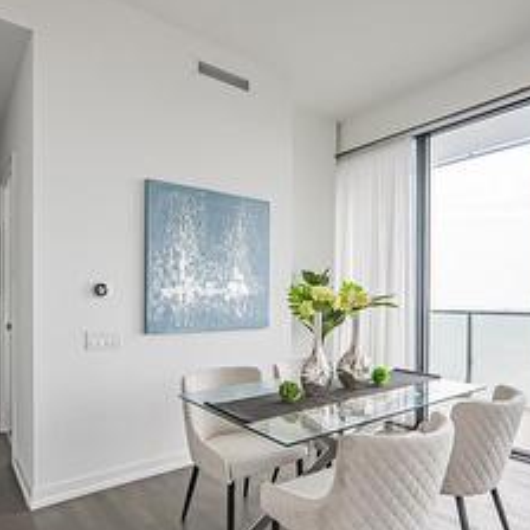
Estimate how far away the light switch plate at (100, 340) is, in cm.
274.0
